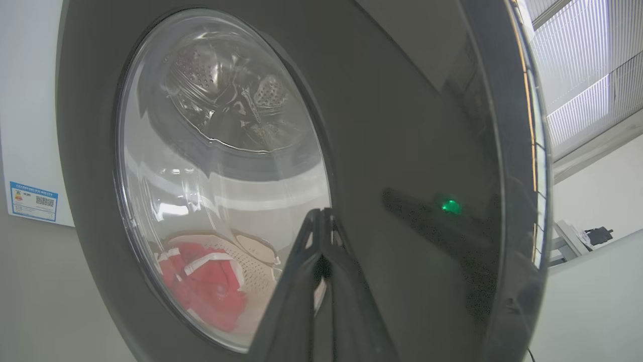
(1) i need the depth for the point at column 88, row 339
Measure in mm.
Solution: 450 mm
